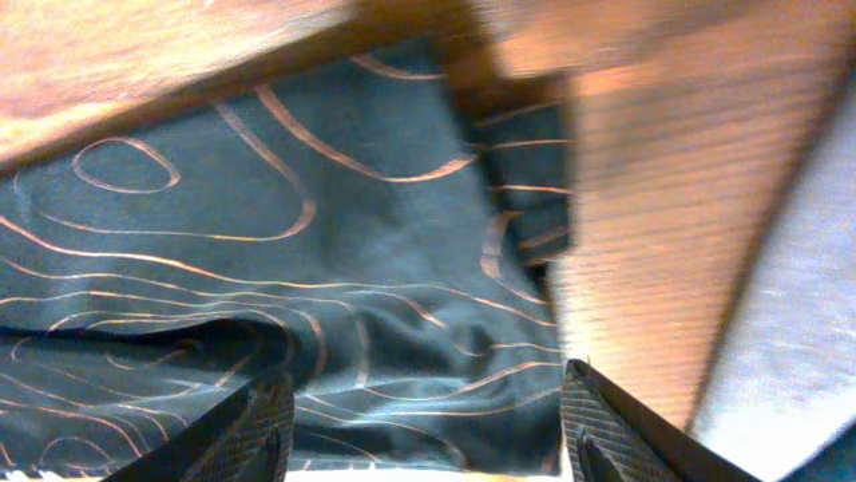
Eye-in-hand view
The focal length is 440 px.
Which side should I shove the black fabric located at (292, 213) from, right or left, so it slides out of the frame across the more distant side edge?
Left

If the robot turned its wrist camera as little as possible so that the black fabric located at (292, 213) ended up dead centre, would it turn left or right?
Left

